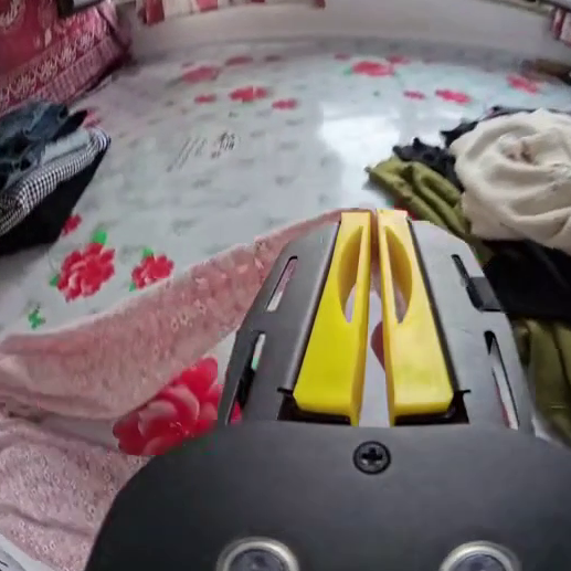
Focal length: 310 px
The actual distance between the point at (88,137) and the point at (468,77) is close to 54.8 inches.
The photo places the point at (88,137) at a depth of 26.7 inches.
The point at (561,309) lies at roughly 11.7 inches from the camera.
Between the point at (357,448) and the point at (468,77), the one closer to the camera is the point at (357,448).
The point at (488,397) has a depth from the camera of 2.2 inches.
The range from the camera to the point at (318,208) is 22.1 inches.
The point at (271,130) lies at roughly 29.6 inches from the camera.
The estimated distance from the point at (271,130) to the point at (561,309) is 29.6 inches.
